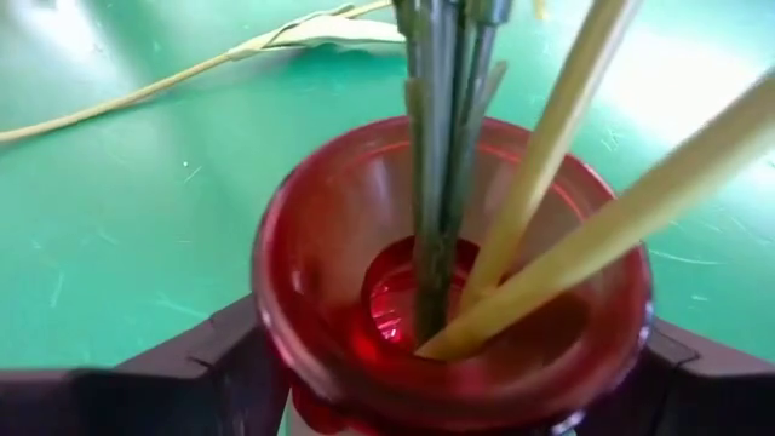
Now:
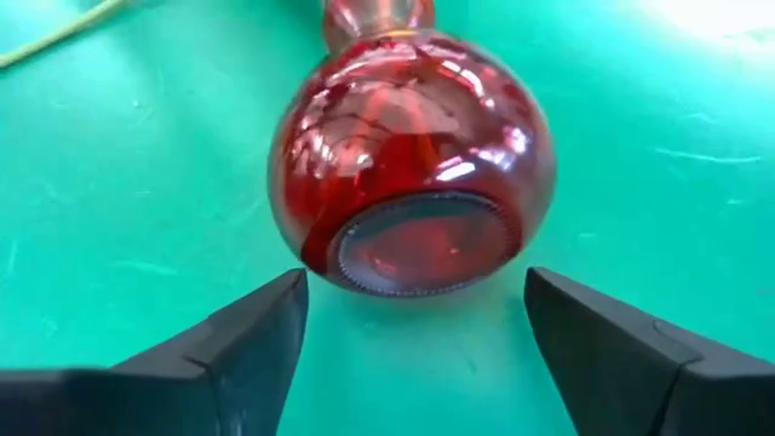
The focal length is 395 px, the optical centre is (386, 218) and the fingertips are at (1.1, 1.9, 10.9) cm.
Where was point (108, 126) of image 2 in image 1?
[159, 181]
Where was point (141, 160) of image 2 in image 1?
[186, 211]
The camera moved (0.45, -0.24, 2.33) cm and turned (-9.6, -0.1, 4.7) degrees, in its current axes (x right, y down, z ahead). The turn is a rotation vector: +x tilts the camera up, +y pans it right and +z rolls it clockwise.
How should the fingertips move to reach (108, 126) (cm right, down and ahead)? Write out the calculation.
In image 1: (159, 181)
Lens distortion: small
Corrected for the turn = (159, 181) rotated by (9.6, 0.1, -4.7) degrees = (149, 132)
Disparity in x = 149 − 108 = 41 px
Pixels from centre = 149 − 386 = -237 px
Depth = (focal length × move right − pixels from centre × move ahead) / disparity = (395 × 0.45 − (-237) × 2.33) / 41 = (177.75 − (-552.21)) / 41 = 729.96 / 41 = 17.8 cm
Right of the camera ≈ -12.7 cm
Down from the camera ≈ -4.2 cm
Offset = (right, down, depth) − fingertips = (-12.7, -4.2, 17.8) − (1.1, 1.9, 10.9) = (-13.8, -6.1, 6.9) cm
Would closing now pinch that exact spot? no
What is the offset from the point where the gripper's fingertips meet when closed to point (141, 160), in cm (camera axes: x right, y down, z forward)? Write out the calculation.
In image 1: (186, 211)
Lens distortion: small
Corrected for the turn = (186, 211) rotated by (9.6, 0.1, -4.7) degrees = (182, 161)
Disparity in x = 182 − 141 = 41 px
Pixels from centre = 182 − 386 = -204 px
Depth = (focal length × move right − pixels from centre × move ahead) / disparity = (395 × 0.45 − (-204) × 2.33) / 41 = (177.75 − (-475.32)) / 41 = 653.07 / 41 = 15.9 cm
Right of the camera ≈ -10.0 cm
Down from the camera ≈ -2.4 cm
Offset = (right, down, depth) − fingertips = (-10.0, -2.4, 15.9) − (1.1, 1.9, 10.9) = (-11.1, -4.3, 5.0) cm
Would closing now pinch that exact spot? no
